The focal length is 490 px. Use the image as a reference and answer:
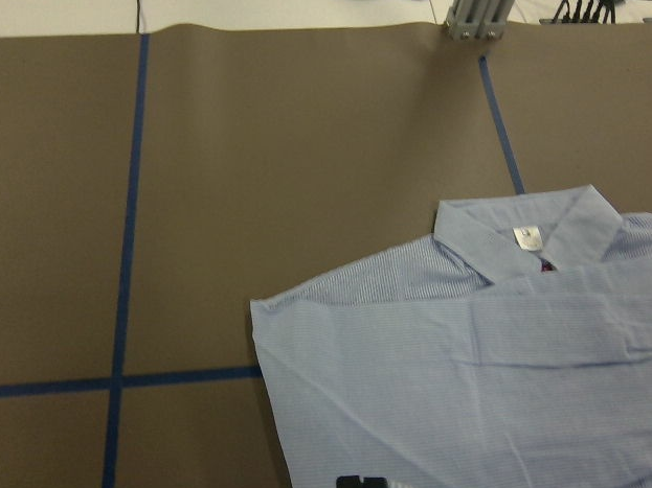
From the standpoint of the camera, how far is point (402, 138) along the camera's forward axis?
533 mm

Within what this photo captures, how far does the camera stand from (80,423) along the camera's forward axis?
0.39 m

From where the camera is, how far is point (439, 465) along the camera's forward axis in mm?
385

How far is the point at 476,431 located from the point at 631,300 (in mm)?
198

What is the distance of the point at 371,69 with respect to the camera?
1.885 ft

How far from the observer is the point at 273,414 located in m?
0.40

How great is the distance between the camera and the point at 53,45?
1.862 ft

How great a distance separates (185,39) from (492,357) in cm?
49.0

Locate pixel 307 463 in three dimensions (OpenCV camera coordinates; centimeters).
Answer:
(-1.5, 17.3, 38.4)

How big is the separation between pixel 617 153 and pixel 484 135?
0.495ft

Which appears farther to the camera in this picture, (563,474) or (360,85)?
(360,85)

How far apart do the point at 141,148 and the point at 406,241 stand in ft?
0.96

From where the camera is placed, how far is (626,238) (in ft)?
1.59

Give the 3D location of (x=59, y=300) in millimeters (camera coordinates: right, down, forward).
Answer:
(-239, 51, 437)

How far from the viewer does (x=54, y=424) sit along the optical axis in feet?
1.29

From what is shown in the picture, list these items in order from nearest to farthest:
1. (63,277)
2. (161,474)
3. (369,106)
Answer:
(161,474)
(63,277)
(369,106)

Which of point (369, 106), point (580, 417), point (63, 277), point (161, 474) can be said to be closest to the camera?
point (161, 474)

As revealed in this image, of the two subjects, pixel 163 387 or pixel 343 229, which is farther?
pixel 343 229

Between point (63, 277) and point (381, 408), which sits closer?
point (381, 408)

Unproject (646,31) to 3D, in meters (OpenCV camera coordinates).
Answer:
(0.415, -0.276, 0.626)

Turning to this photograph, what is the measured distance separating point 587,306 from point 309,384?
26.7cm

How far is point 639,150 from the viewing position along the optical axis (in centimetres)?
54.2

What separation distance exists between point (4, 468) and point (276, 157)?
0.36 metres
